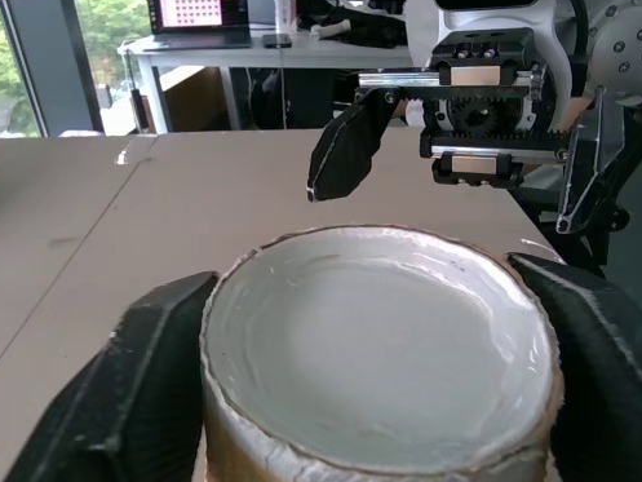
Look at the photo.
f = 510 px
(1) Quick check: how far is point column 184, row 366 from point column 194, row 8? Answer in millimetres. Return JSON.
Solution: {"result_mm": 1759}
(2) Find which of point column 284, row 9 and point column 323, row 428 lies farther from the camera. Return JSON.
Solution: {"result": "point column 284, row 9"}
(3) Is point column 559, row 345 at a shallower depth than point column 194, row 8? Return JSON.
Solution: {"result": true}
(4) between point column 445, row 177 and point column 282, row 415 which is further from camera
Return JSON.
Solution: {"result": "point column 445, row 177"}
(5) More than 40 mm between the camera and point column 184, row 366? Return JSON.
Solution: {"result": true}
